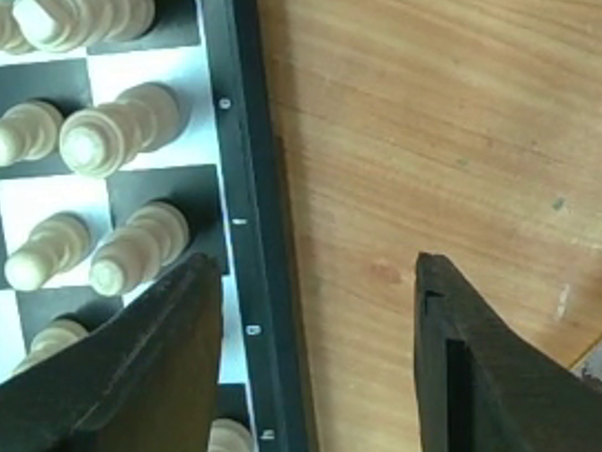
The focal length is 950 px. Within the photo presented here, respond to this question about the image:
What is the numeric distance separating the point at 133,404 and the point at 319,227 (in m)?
0.186

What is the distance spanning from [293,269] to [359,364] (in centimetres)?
3.6

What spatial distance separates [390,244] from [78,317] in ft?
0.298

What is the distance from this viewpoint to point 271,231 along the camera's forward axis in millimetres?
261

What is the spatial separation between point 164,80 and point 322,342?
0.293ft

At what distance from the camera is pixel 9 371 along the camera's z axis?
0.929 feet

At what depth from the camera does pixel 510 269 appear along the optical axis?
270mm

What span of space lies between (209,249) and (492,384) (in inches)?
7.08

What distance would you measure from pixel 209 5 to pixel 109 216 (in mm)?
64

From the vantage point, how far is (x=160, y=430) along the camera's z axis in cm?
10.3

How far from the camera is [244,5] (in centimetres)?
24.5

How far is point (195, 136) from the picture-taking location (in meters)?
0.257

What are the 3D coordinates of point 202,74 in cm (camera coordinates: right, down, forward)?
(-2.6, -4.0, 25.2)

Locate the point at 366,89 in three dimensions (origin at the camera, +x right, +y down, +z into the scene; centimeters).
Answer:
(1.8, -3.8, 26.3)

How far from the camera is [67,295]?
275 millimetres

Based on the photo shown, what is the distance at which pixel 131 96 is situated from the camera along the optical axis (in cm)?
24.4

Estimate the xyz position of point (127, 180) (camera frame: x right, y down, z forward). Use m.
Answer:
(-0.047, -0.013, 0.263)

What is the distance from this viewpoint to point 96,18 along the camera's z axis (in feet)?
0.700
